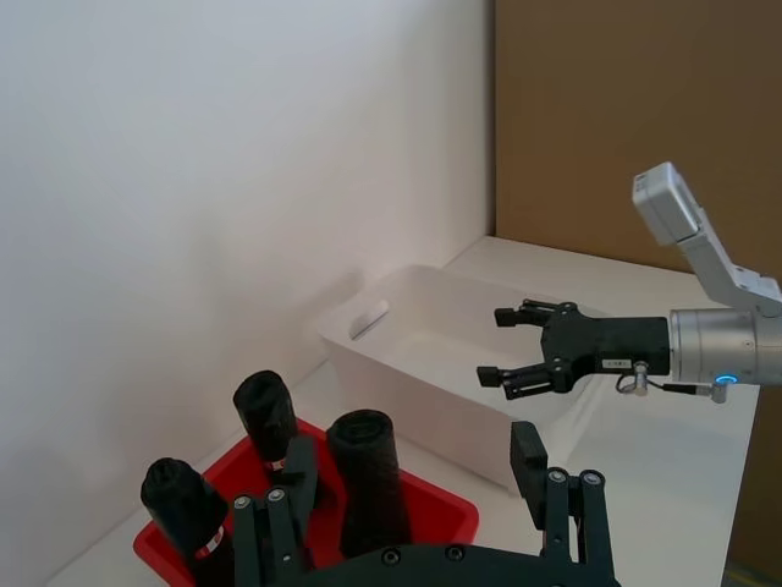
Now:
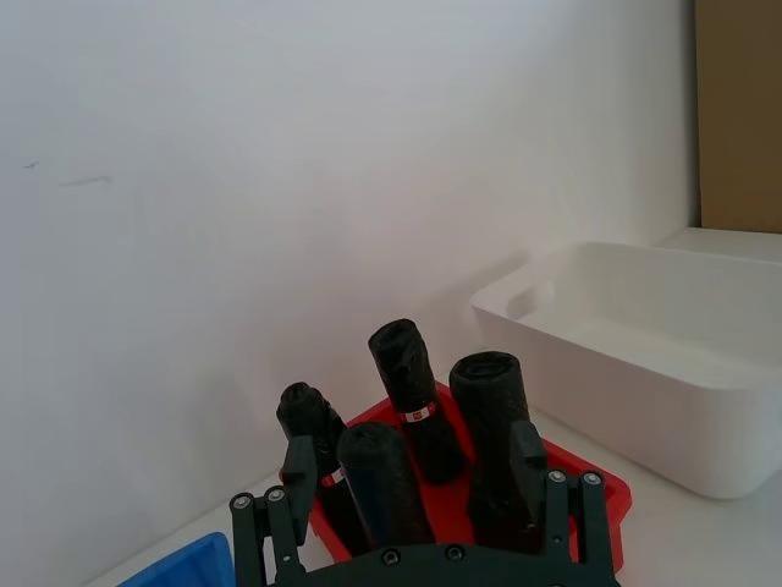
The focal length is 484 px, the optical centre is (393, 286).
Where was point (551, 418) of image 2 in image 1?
[395, 434]
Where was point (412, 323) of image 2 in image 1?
[276, 375]
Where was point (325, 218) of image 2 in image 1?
[163, 253]
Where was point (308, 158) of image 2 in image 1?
[142, 189]
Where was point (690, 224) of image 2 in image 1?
[488, 232]
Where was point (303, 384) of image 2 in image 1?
[169, 460]
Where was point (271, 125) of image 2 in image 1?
[97, 152]
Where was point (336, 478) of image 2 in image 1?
[211, 547]
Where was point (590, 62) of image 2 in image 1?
[417, 92]
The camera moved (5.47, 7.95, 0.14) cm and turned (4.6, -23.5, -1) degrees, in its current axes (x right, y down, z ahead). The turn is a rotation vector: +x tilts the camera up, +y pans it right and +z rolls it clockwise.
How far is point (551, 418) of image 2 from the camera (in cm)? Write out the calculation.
Same point in image 1: (395, 434)
Lens distortion: small
With the camera's turn undone = (395, 434) rotated by (-4.6, 23.5, 1) degrees = (606, 496)
Shift in y = 496 − 418 = 78 px
Pixels from centre = 496 − 286 = 210 px
Depth = (focal length × move down − pixels from centre × move ahead) ÷ shift = (484 × 7.95 − 210 × 0.14) ÷ 78 = (3847.8 − 29.4) ÷ 78 = 3818.4 ÷ 78 = 49.0 cm
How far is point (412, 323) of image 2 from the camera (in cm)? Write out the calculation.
Same point in image 1: (276, 375)
Lens distortion: small
With the camera's turn undone = (276, 375) rotated by (-4.6, 23.5, 1) degrees = (475, 414)
Shift in y = 414 − 323 = 91 px
Pixels from centre = 414 − 286 = 128 px
Depth = (focal length × move down − pixels from centre × move ahead) ÷ shift = (484 × 7.95 − 128 × 0.14) ÷ 91 = (3847.8 − 17.92) ÷ 91 = 3829.88 ÷ 91 = 42.1 cm
